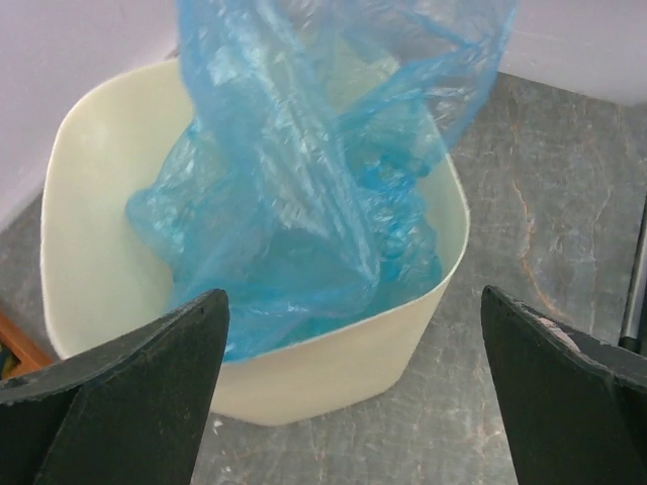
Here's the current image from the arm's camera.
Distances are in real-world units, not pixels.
Q: What distance separates pixel column 17, row 49 from pixel column 556, row 398?
A: ~65.8 centimeters.
Q: Find the depth of pixel column 556, row 398.
A: ~8.9 centimeters.
Q: What is the true 3D distance from pixel column 130, row 64 to pixel column 149, row 447?
A: ~70.6 centimeters.
Q: How much distance lies between pixel column 507, row 307 and pixel column 390, row 271, point to point?
A: ~11.9 centimeters.
Q: What's the camera's distance to pixel column 130, row 64?
A: ~67.7 centimeters.
